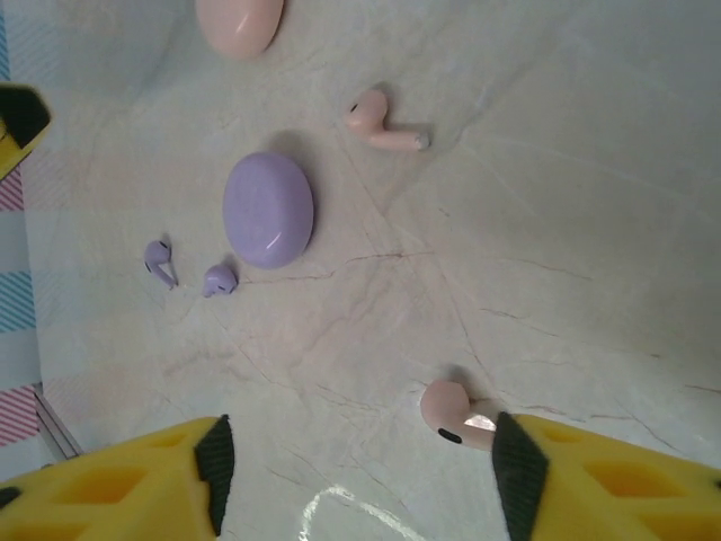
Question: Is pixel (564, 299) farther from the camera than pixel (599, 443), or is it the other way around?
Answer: Pixel (564, 299).

